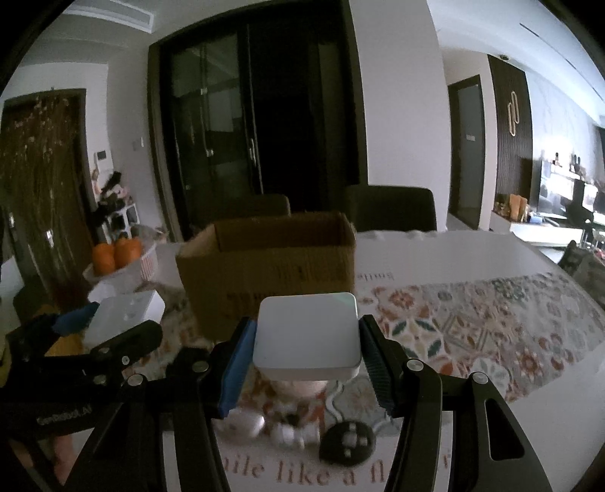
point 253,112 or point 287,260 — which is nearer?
point 287,260

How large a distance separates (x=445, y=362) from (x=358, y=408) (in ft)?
0.454

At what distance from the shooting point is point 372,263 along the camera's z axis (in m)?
0.517

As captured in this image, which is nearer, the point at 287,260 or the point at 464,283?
the point at 287,260

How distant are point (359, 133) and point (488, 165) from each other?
199.7cm

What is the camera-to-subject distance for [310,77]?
4.103ft

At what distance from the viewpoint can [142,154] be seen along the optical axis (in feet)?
4.520

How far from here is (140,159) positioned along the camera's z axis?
139.3 cm

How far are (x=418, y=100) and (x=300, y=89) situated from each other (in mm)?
793

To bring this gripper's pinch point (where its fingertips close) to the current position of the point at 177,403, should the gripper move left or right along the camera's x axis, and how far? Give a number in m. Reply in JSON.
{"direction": "left", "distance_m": 0.040}

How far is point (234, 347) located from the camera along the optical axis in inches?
3.46

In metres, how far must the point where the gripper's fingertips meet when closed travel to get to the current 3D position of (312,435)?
0.142

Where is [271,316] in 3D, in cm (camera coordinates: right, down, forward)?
(-1.8, 2.9, 11.7)

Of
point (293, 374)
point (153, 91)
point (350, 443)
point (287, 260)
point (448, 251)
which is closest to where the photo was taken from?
point (293, 374)

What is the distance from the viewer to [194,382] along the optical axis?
65 mm

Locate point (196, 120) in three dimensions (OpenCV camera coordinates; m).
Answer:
(-0.810, -1.034, 1.358)

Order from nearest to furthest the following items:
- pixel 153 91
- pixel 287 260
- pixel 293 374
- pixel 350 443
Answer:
pixel 293 374 < pixel 350 443 < pixel 287 260 < pixel 153 91

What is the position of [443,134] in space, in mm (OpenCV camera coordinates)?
(905, -831, 1173)

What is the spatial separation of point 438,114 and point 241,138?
134.8 cm

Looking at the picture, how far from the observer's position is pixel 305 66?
121.0cm

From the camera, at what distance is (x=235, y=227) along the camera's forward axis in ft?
1.282

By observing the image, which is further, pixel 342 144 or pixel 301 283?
pixel 342 144

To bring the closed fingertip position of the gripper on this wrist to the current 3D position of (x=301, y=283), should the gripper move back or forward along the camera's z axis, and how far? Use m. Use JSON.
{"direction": "forward", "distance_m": 0.138}

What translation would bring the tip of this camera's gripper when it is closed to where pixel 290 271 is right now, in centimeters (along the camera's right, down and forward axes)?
(-1.8, -2.4, 13.2)

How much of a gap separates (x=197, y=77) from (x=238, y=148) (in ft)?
2.324

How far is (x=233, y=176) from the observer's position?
1.553 m

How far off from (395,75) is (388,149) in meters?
0.523
